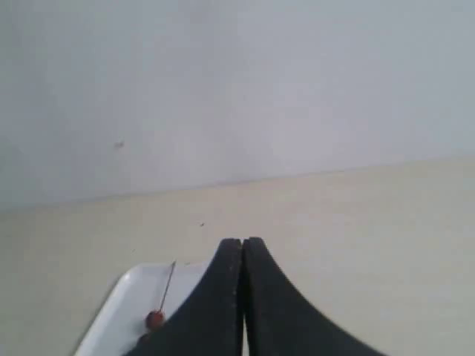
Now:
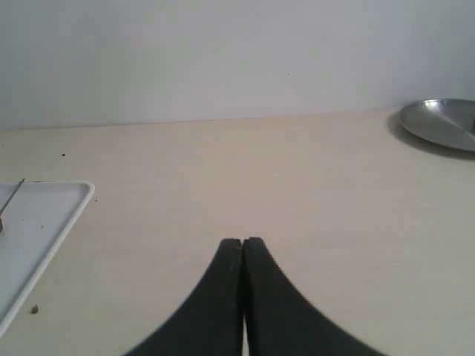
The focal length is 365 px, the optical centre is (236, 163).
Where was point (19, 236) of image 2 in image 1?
hidden
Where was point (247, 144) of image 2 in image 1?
[385, 210]
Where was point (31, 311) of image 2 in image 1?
out of view
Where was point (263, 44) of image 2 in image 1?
[393, 99]
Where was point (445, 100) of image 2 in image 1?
out of view
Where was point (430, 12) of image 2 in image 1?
out of view
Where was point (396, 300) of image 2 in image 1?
out of view
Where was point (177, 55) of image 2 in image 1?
[300, 122]
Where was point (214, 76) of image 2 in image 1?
[339, 136]
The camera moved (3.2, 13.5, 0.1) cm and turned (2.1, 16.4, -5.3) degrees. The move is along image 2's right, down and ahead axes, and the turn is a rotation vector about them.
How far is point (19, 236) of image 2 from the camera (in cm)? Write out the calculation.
Same point in image 1: hidden, so can't triangulate
Depth ≈ 41.0 cm
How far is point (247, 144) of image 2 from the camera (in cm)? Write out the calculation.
Same point in image 1: (385, 210)
Lens distortion: small
With the camera's turn undone = (385, 210) rotated by (-2.1, -16.4, 5.3) degrees = (269, 228)
Parallax in y = 228 − 144 = 84 px
Pixels from centre = 228 − 163 = 65 px
Depth = (focal length × move down − pixels from centre × move ahead) / parallax = (365 × 13.5 − 65 × 0.1) / 84 = (4927.5 − 6.5) / 84 = 4921 / 84 = 58.6 cm
